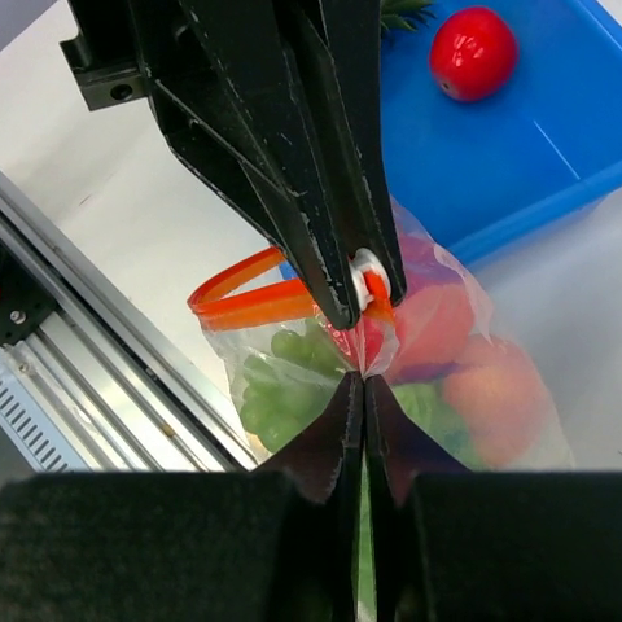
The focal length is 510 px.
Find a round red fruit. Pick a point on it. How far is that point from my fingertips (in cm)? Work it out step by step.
Where the fingertips would meet: at (363, 382), depth ≈ 14.9 cm
Round red fruit: at (472, 58), depth ≈ 45.9 cm
Forward = object depth - fingertip depth = 45.9 - 14.9 = 31.0 cm
Right of the fingertips ≈ 9.6 cm
Down from the fingertips ≈ -25.4 cm
Total distance = √(forward² + right² + down²) = √(31.0² + 9.6² + (-25.4)²) = 41.2 cm
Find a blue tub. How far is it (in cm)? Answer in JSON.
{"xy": [590, 115], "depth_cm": 43.0}
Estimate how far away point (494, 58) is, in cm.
46.0
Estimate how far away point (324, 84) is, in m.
0.12
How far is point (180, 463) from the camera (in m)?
0.46
